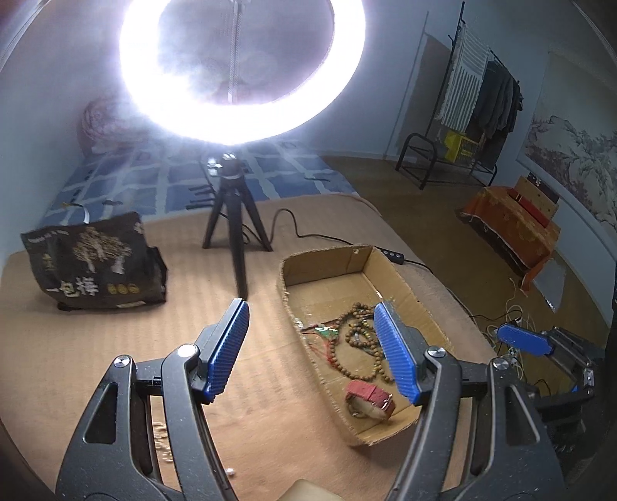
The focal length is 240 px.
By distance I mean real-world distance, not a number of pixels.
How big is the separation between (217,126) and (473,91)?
2153 mm

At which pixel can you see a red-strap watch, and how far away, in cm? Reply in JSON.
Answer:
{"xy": [370, 397], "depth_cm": 19.6}

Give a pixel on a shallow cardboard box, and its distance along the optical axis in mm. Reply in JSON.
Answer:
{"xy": [320, 258], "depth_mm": 357}

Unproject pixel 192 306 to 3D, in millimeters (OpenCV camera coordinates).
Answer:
(-170, 91, 306)

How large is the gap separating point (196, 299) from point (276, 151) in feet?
2.220

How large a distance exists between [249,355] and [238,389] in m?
0.049

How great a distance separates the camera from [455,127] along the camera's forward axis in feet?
5.033

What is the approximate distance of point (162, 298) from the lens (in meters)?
0.289

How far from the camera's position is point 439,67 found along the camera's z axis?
1496mm

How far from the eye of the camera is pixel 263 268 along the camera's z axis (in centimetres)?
39.1

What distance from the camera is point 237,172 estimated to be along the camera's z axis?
10.89 inches

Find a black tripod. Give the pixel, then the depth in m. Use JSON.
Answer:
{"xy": [235, 231], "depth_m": 0.304}

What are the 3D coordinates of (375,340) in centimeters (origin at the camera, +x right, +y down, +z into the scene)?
(9.2, 13.5, 30.3)

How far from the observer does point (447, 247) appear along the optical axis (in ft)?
3.738

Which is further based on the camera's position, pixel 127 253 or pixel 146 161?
pixel 146 161

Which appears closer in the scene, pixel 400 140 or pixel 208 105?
pixel 208 105

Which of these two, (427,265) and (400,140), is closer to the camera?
(427,265)

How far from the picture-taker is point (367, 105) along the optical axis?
1.605 metres

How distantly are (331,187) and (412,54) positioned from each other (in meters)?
1.727

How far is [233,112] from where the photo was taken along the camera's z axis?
216mm

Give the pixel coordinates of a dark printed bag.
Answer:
(93, 262)
